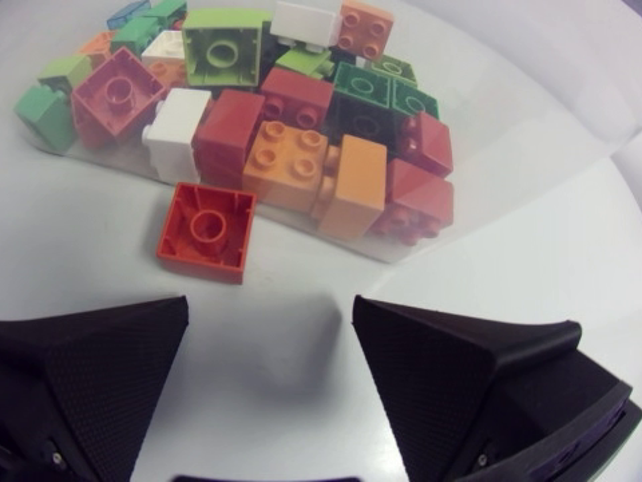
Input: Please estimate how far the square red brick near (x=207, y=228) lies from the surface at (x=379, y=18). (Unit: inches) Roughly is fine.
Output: Around 4 inches
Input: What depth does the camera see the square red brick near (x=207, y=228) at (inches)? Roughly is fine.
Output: Around 4 inches
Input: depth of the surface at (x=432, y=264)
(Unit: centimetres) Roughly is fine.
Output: Around 15 centimetres
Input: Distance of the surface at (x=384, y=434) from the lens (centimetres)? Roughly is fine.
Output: Around 11 centimetres
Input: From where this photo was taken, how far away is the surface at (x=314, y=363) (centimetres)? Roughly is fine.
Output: Around 12 centimetres
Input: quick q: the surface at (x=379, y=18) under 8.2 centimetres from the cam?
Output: Yes
